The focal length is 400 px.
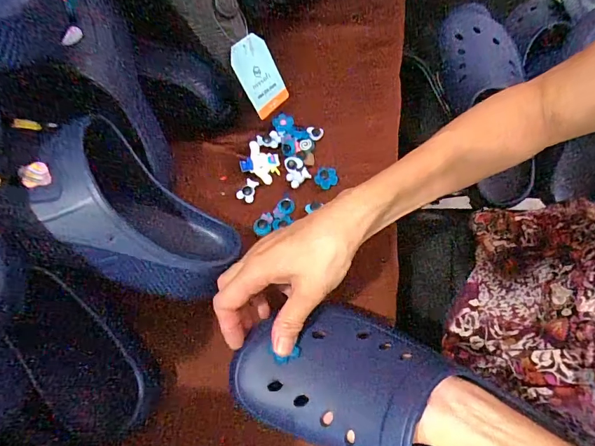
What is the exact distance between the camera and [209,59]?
1.446 ft

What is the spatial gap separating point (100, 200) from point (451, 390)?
305 millimetres

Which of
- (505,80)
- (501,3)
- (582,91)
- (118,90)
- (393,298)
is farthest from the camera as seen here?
(501,3)

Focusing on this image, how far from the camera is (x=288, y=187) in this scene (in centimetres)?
45.2

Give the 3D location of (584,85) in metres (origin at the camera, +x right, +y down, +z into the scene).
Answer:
(0.224, -0.107, 0.303)

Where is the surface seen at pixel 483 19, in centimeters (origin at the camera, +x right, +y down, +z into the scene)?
(29.3, -31.9, 62.5)

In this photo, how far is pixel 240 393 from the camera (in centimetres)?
31.6

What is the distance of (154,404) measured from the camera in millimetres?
370

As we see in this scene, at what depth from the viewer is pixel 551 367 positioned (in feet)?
1.145

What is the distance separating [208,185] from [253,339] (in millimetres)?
198

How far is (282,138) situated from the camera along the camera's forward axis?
0.480m

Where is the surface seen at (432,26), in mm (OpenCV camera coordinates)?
(212, -307, 629)

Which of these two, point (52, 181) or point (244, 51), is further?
point (244, 51)

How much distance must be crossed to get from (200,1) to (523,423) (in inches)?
18.20

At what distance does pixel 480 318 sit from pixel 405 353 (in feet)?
0.583

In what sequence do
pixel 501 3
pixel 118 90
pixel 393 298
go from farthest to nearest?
pixel 501 3 → pixel 118 90 → pixel 393 298

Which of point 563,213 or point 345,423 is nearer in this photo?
point 345,423

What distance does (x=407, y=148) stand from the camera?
70.4cm

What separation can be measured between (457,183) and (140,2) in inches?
13.26

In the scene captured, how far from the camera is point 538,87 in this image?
33.9 centimetres

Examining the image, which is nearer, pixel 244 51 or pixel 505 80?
pixel 244 51

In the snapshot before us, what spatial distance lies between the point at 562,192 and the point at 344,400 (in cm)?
51.4

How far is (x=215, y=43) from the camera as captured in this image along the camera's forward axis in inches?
17.05
